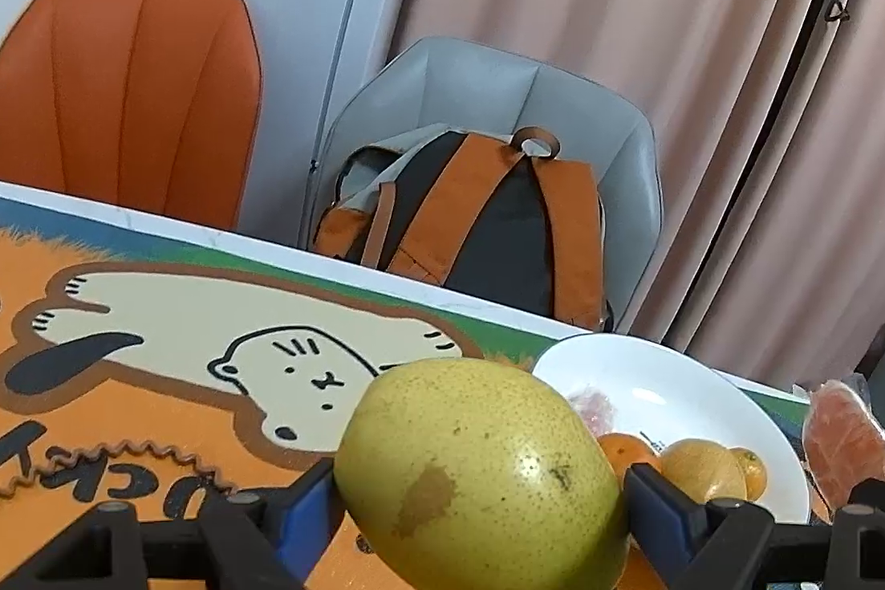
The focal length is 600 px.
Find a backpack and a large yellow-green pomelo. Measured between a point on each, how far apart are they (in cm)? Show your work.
Backpack: at (478, 215), depth ≈ 69.8 cm
Large yellow-green pomelo: at (474, 480), depth ≈ 11.4 cm
Difference in the image plane ≈ 16.4 cm
Depth difference = 69.8 - 11.4 = 58.4 cm
Total distance = √(difference in the image plane² + depth difference²) = √(16.4² + 58.4²) = 60.7 cm
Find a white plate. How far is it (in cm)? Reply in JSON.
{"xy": [661, 393], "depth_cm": 42.5}
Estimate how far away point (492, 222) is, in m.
0.700
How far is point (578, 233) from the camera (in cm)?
71.5
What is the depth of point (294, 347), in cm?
37.2
